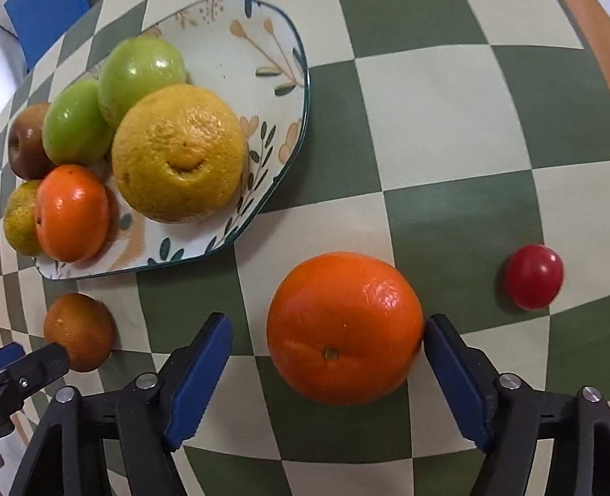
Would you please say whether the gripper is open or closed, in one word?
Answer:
Open
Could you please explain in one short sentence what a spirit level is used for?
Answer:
A spirit level is used to check whether a surface is perfectly horizontal or vertical.
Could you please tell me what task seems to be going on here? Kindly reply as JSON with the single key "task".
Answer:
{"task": "picking up fruit from the table, possibly to put it on the plate"}
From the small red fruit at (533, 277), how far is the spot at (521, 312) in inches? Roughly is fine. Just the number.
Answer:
1
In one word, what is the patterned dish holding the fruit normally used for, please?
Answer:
Serving
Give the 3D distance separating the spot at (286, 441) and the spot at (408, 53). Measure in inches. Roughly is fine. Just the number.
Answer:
9
